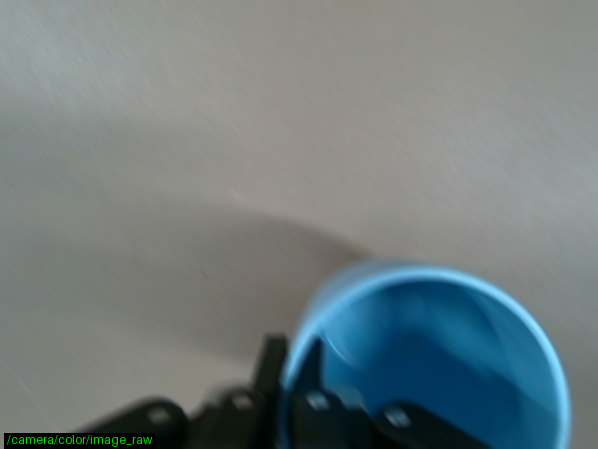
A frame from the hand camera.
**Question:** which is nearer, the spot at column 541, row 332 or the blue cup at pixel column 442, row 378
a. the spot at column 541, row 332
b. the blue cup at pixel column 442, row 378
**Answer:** a

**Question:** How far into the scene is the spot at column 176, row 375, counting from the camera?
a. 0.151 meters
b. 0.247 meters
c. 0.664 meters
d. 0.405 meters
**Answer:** b

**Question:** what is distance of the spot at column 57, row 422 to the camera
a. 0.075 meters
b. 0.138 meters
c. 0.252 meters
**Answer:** c

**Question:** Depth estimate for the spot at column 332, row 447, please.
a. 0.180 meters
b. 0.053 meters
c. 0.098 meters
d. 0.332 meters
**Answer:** c

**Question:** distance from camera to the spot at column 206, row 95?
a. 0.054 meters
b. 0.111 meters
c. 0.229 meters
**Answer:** c

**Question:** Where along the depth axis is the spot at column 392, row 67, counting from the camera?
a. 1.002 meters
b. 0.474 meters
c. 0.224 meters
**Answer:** c

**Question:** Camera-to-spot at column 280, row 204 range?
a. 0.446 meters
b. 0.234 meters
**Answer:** b

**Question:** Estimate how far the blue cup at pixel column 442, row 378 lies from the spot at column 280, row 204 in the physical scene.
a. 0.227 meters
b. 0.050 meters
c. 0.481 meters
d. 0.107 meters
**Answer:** d

